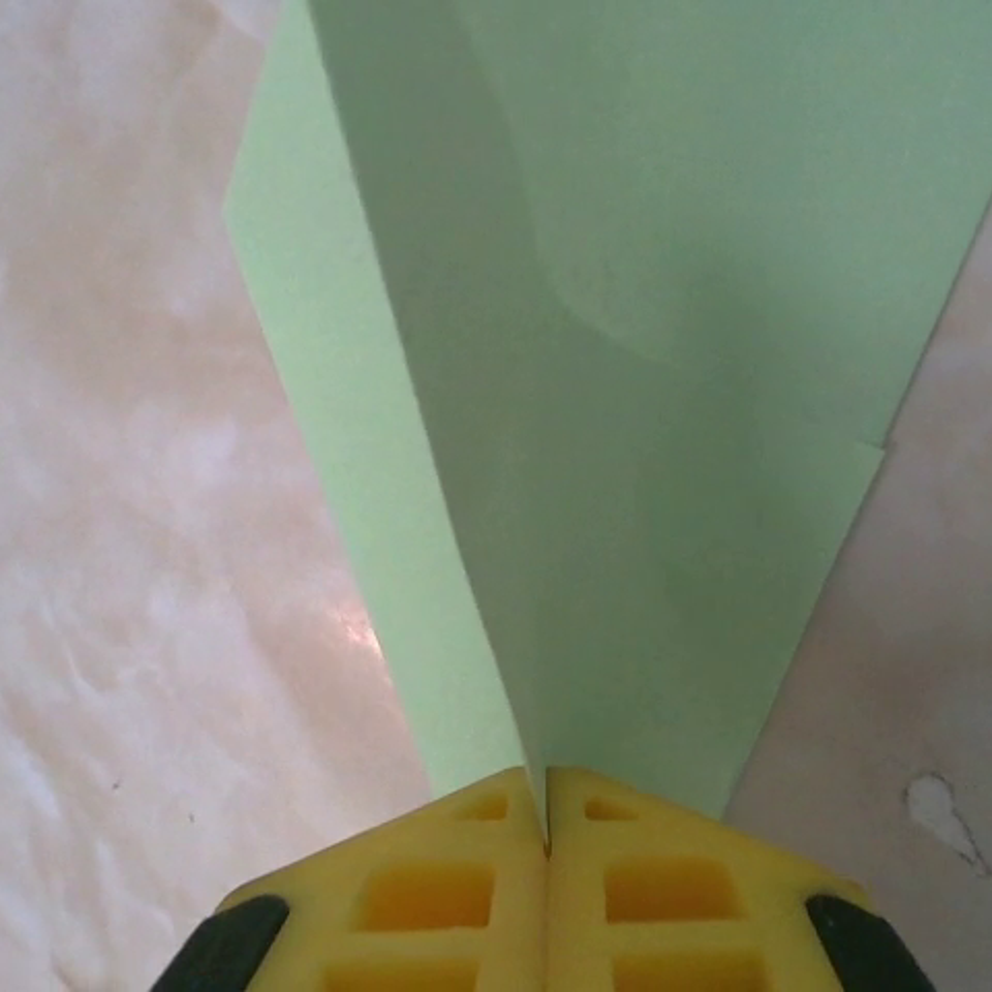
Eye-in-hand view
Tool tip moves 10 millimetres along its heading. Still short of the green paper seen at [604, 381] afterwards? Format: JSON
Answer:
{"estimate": true}
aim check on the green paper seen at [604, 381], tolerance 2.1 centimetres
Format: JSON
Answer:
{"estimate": false}
